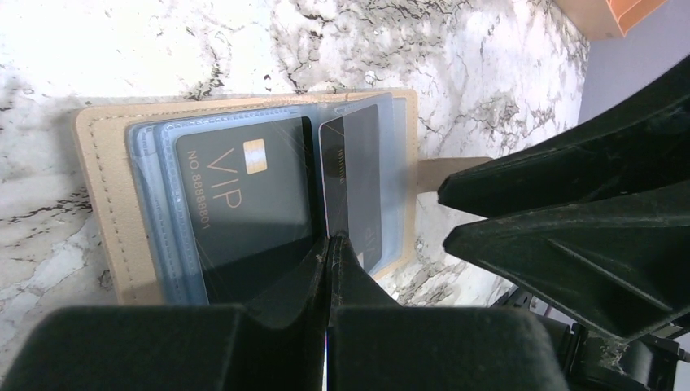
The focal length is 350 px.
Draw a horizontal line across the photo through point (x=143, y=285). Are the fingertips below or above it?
above
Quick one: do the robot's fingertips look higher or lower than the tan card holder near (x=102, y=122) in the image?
lower
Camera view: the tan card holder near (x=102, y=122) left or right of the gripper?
left
